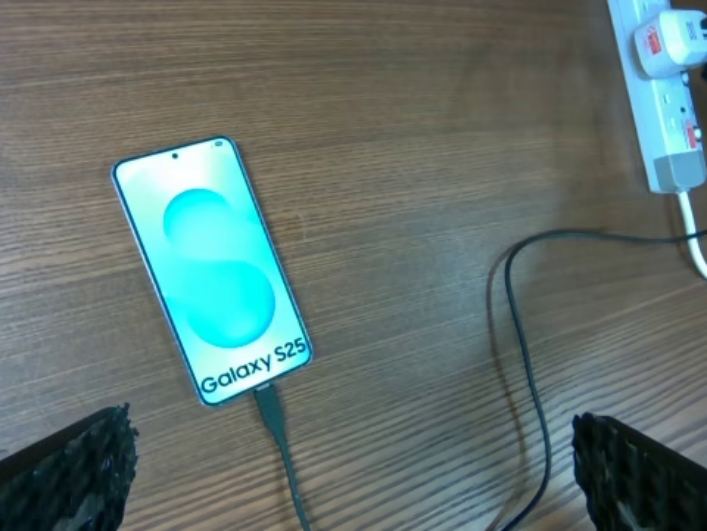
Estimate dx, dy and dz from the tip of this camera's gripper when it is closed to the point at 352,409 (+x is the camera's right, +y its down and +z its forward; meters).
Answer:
(-0.002, 0.058, 0.210)

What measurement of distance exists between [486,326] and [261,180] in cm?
19.1

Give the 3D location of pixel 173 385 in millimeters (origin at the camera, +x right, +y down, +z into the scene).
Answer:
(-100, 67, 268)

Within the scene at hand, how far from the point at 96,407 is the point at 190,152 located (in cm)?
14.8

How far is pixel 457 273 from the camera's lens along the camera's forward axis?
0.345 metres

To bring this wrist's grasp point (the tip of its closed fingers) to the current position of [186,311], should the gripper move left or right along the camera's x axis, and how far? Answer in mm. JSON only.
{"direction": "left", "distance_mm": 94}

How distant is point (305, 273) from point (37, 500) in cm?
23.6

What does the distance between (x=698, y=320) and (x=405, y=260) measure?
1.045ft

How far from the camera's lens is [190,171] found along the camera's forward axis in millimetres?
275

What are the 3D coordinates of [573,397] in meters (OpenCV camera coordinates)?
(0.176, 0.106, 0.376)

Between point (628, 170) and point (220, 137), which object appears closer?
point (220, 137)

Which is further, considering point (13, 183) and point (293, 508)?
point (293, 508)

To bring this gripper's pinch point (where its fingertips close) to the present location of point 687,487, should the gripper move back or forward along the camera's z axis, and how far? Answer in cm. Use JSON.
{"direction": "back", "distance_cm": 2.8}

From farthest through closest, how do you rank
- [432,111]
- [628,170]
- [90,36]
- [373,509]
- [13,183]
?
[628,170] → [432,111] → [373,509] → [90,36] → [13,183]

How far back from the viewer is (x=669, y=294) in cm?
43.0

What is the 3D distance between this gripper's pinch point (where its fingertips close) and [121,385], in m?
0.209

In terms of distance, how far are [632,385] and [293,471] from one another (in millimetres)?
299

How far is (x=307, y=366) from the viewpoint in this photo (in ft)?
0.976

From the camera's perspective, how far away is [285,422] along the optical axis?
0.289m

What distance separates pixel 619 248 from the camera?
0.411 meters

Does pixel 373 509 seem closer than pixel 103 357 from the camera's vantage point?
No

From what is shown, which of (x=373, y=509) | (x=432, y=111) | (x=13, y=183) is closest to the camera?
(x=13, y=183)

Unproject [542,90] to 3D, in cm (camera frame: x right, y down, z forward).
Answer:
(15.8, -14.6, 39.3)

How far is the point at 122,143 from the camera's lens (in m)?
0.271

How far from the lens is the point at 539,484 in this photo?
355mm

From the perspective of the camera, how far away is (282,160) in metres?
0.304

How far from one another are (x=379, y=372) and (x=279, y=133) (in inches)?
6.59
